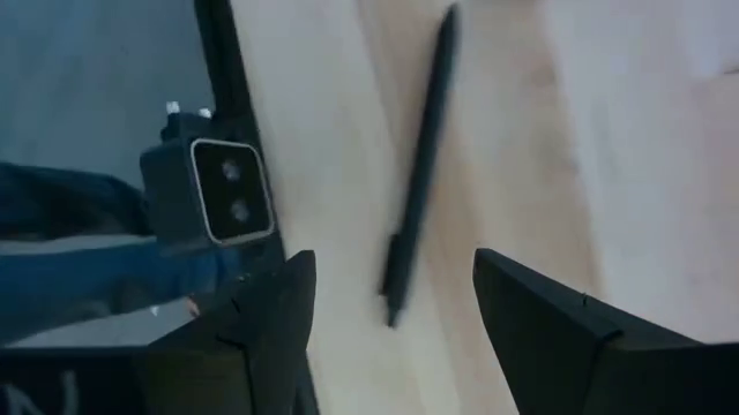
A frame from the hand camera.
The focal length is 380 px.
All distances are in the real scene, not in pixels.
The distance from the spot at pixel (x=349, y=173) to the spot at pixel (x=245, y=306) is 11.8 centimeters.
The image puts the spot at pixel (x=540, y=303) at a depth of 7.4 centimeters.
Of the spot at pixel (x=198, y=166) and the spot at pixel (x=428, y=140), the one with the larger depth is the spot at pixel (x=428, y=140).
Of the spot at pixel (x=361, y=105) and the spot at pixel (x=245, y=306), the camera is farther from the spot at pixel (x=361, y=105).
The camera depth at the spot at pixel (x=412, y=166) is 17.4 centimeters.
The estimated depth of the spot at pixel (x=349, y=173) from the camera is 18.2 centimeters.
